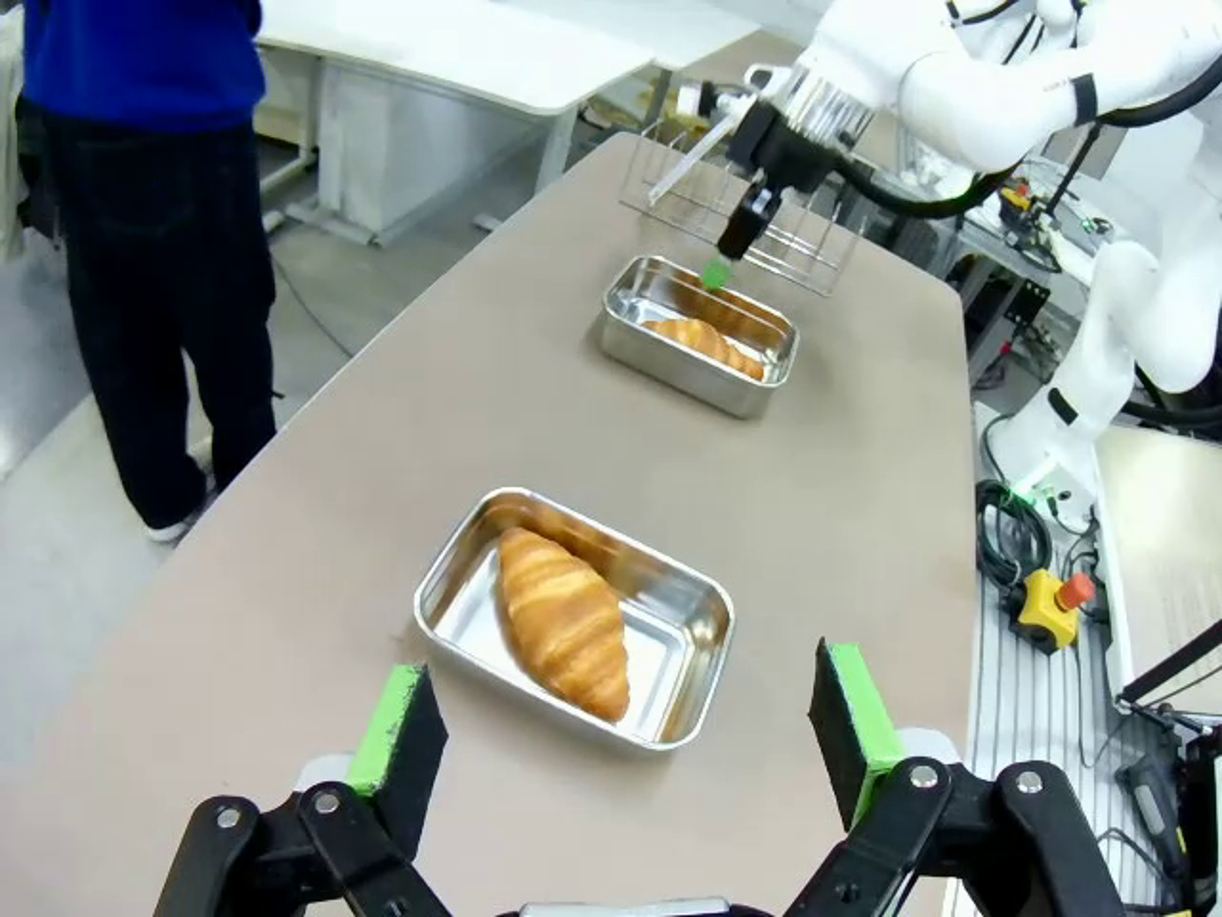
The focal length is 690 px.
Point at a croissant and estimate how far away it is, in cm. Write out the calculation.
Pixel: (562, 610)
Edge pixels: (511, 636), (619, 613)
Span in the image = √((619 − 511)² + (636 − 613)²) = 110 px
Actual span ≈ 7.1 cm
Depth = focal length × actual span ÷ span in the image = 690 × 7.1 ÷ 110 = 44.5 cm
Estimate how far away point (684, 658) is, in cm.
47.7
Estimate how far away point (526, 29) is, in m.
1.30
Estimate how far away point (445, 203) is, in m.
2.42
